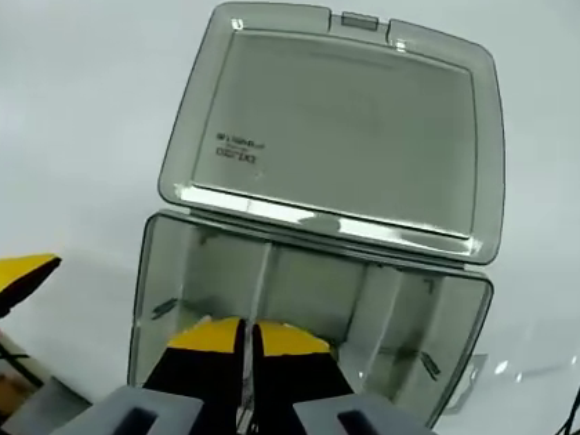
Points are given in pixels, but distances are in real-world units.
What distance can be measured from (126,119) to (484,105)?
0.721 feet

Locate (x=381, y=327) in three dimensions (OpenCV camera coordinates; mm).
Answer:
(54, 63, 153)

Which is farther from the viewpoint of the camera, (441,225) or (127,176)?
(127,176)

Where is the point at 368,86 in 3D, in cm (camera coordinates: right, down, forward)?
(4.0, -6.3, 13.0)

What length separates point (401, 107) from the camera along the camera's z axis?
129 millimetres

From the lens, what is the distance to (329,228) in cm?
12.4

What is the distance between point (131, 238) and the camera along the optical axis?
0.17 m

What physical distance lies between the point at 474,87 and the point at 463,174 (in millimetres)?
50

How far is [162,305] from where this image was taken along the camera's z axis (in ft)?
0.46

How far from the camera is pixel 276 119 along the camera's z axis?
0.432 ft

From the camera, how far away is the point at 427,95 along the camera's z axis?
0.418ft

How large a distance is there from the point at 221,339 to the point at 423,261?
8.6cm

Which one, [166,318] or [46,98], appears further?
[46,98]

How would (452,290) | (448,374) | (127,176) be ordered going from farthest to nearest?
(127,176), (452,290), (448,374)

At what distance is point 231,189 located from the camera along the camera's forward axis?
12.9 centimetres

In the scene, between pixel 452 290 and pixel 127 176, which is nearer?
pixel 452 290

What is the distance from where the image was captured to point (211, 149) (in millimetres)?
133

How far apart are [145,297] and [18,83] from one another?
0.917 ft

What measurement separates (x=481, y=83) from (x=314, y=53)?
95 millimetres

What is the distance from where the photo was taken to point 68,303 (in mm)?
173

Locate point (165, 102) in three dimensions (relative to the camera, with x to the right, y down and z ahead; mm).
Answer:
(-79, -73, 164)

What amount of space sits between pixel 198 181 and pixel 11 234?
0.22 m

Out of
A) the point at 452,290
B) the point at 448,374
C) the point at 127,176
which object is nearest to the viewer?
the point at 448,374
